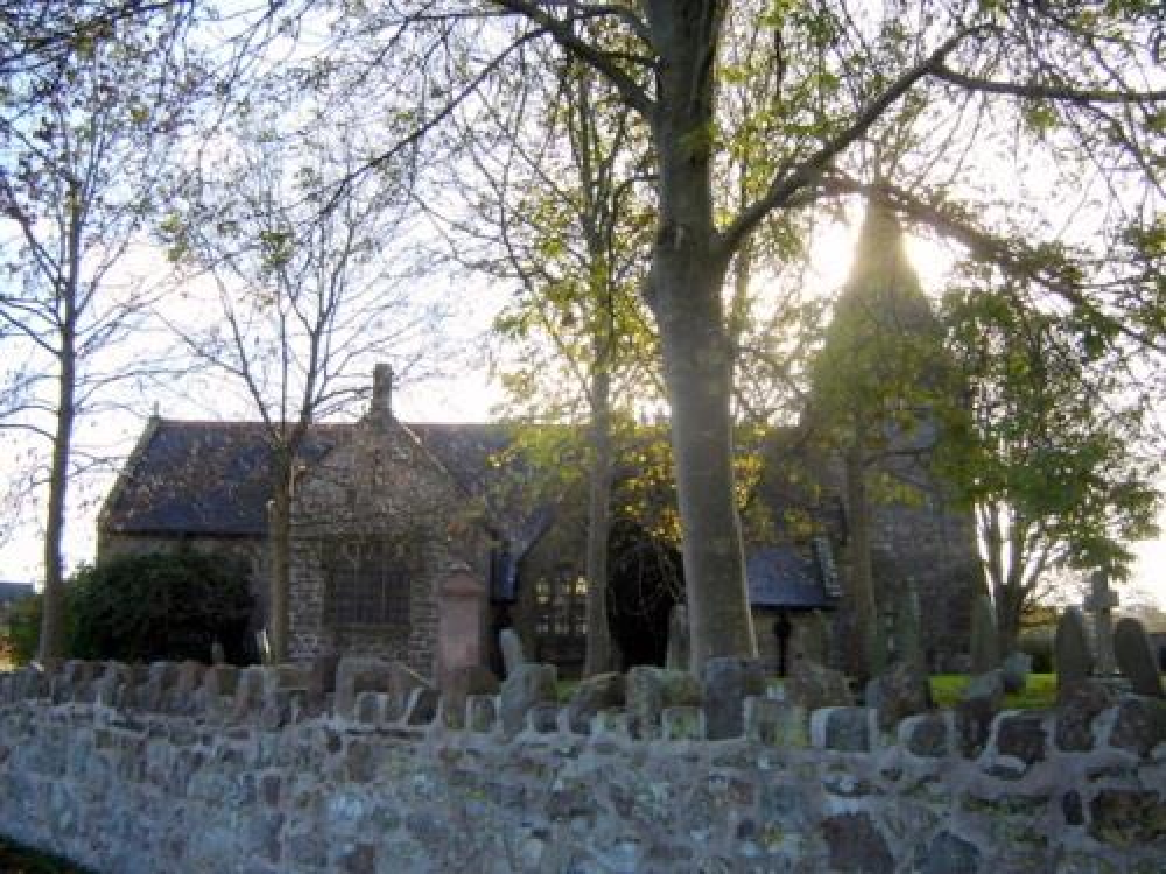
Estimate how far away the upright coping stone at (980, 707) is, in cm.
396.3
